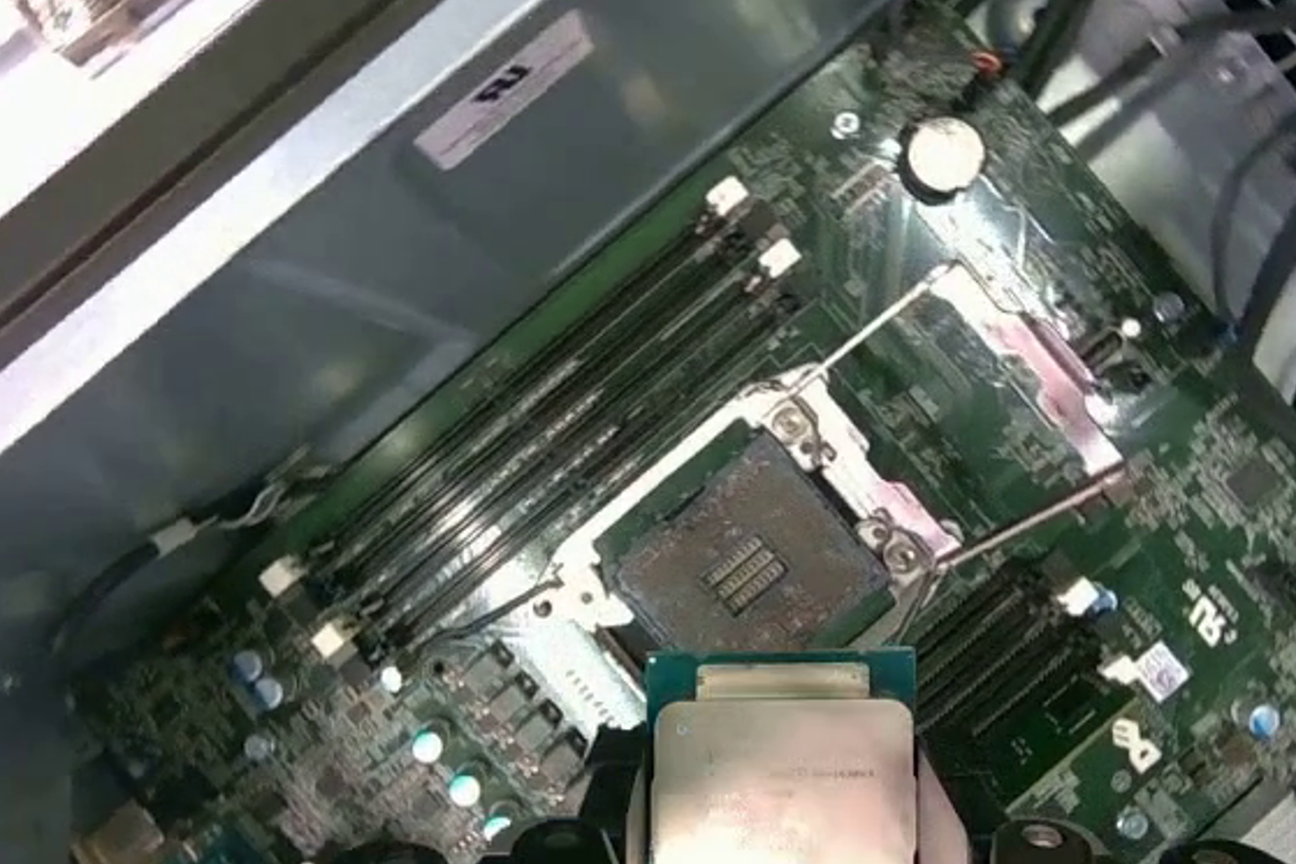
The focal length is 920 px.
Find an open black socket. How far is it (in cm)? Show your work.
Pixel: (747, 554)
Opposite edges: (645, 632), (839, 500)
Apparent span = sqrt((839 - 645)^2 + (632 - 500)^2) = 235 px
True span ≈ 6.2 cm
Depth = focal length * true span / apparent span = 920 * 6.2 / 235 = 24.3 cm
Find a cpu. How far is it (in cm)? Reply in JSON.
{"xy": [780, 814], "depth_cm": 14.5}
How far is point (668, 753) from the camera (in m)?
0.144
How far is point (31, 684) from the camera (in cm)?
20.0
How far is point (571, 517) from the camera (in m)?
0.247
